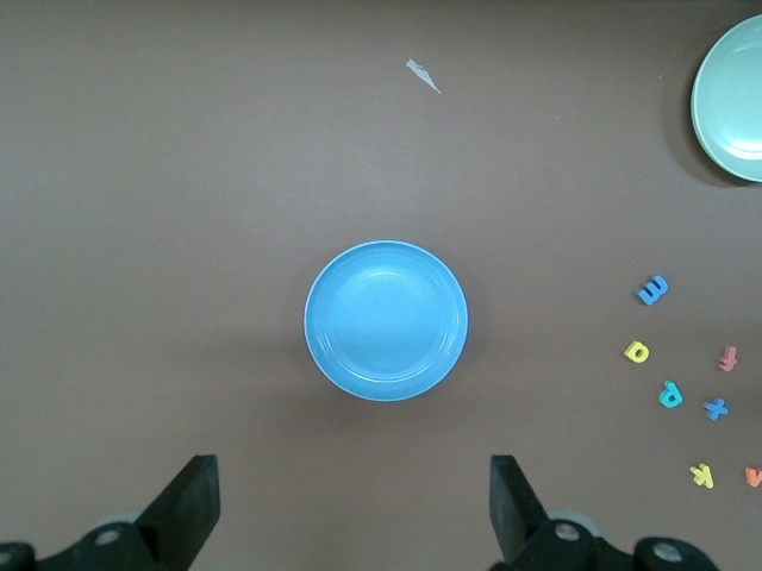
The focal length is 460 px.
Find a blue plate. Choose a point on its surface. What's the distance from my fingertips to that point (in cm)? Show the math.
Where the fingertips would meet: at (355, 464), depth ≈ 16.4 cm
Blue plate: at (387, 319), depth ≈ 57.9 cm
Ahead = object depth - fingertip depth = 57.9 - 16.4 = 41.5 cm
Right of the fingertips ≈ 1.4 cm
Down from the fingertips ≈ -2.6 cm
Distance = sqrt(ahead^2 + right^2 + down^2) = sqrt(41.5^2 + 1.4^2 + (-2.6)^2) = 41.6 cm
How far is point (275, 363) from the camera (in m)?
0.584
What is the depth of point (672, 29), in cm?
56.2
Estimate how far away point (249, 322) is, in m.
0.577
